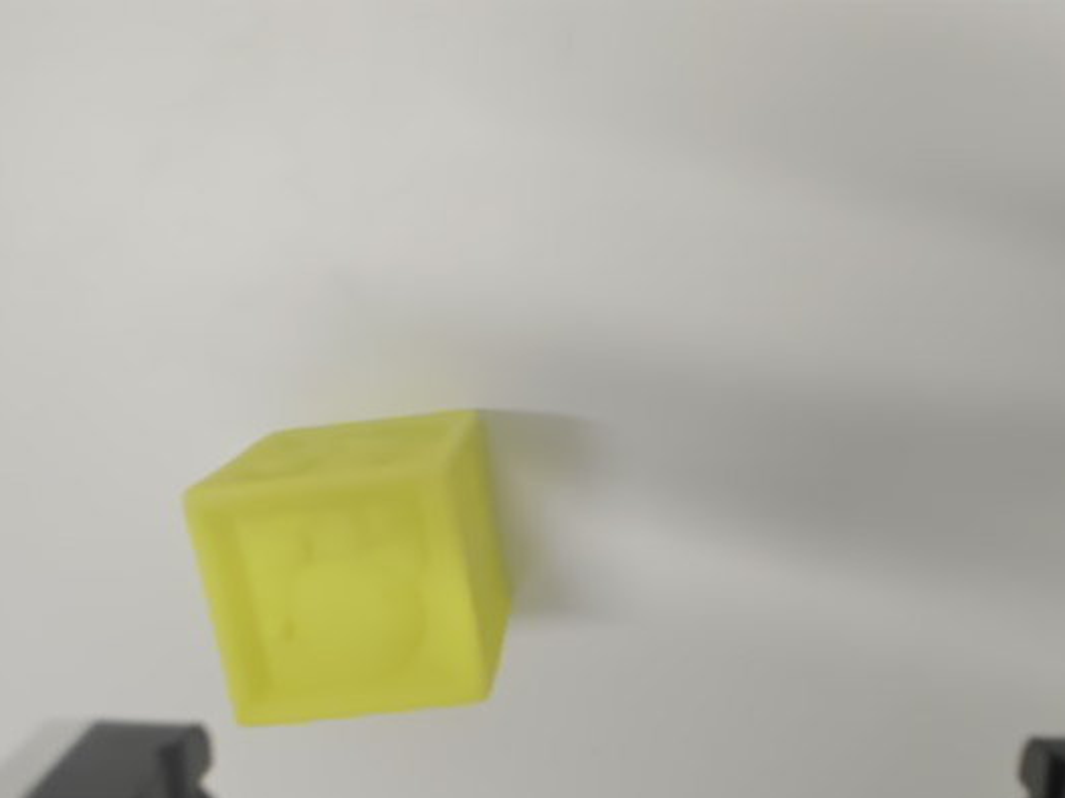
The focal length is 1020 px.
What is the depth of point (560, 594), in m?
0.269
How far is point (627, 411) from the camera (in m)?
0.256
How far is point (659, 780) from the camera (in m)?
0.284
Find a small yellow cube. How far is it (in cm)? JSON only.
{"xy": [346, 536], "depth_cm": 21.3}
